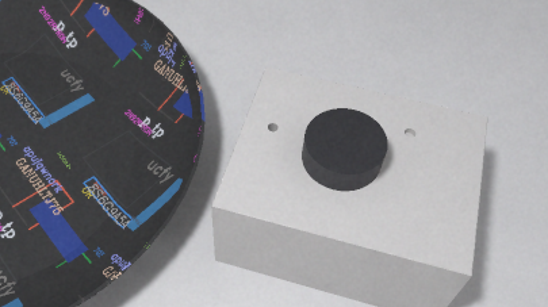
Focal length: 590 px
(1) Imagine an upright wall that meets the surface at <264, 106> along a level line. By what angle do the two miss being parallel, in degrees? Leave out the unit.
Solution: 90
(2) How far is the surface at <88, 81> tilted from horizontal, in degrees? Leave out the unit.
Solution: 0
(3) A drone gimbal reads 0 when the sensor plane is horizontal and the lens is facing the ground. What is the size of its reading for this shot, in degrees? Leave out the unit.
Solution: 36
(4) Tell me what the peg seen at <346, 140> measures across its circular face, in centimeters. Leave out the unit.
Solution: 4
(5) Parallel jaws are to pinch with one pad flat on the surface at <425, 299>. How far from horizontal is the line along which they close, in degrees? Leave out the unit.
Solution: 0
